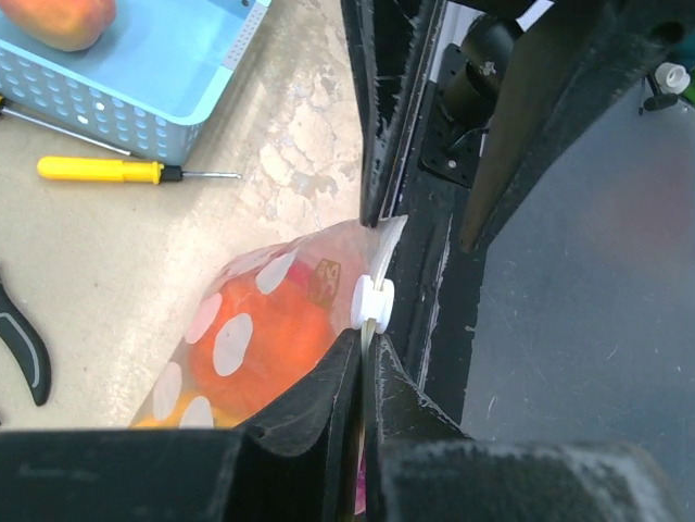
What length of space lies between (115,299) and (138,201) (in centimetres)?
8.3

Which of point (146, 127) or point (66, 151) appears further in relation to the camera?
point (66, 151)

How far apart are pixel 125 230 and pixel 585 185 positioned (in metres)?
0.544

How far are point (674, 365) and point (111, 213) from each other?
64.6 centimetres

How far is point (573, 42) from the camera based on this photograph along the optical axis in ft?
0.345

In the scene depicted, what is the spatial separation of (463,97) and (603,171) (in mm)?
263

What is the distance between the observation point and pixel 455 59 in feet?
1.902

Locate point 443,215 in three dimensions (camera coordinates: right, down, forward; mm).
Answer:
(104, -48, 498)

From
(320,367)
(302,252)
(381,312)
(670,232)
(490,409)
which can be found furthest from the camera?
(670,232)

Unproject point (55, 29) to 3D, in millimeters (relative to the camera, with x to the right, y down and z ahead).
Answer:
(-217, -173, 370)

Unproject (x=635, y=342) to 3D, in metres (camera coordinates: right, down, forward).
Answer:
(0.353, 0.099, 0.541)

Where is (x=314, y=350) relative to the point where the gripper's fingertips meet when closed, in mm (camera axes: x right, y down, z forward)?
(-19, 9, 35)

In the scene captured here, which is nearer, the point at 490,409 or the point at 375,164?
the point at 375,164

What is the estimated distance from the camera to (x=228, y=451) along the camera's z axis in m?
0.033

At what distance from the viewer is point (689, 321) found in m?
0.590

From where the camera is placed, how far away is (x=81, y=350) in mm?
349

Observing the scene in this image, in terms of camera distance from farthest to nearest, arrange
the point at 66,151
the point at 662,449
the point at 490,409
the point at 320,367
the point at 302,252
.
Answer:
the point at 662,449
the point at 490,409
the point at 66,151
the point at 302,252
the point at 320,367

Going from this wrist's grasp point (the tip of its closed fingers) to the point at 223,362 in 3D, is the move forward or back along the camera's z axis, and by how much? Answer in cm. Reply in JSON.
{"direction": "forward", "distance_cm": 6.7}

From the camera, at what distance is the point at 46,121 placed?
39.0 centimetres

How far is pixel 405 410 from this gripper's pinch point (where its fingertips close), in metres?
0.064

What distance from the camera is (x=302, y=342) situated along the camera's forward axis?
189 mm

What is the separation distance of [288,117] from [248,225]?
126mm

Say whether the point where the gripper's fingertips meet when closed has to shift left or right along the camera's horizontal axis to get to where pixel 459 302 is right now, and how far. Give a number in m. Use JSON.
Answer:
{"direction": "right", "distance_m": 0.108}

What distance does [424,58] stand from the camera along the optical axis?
11.2cm

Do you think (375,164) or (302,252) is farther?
(302,252)

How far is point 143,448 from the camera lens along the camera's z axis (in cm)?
3.3

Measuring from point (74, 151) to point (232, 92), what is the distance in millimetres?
149
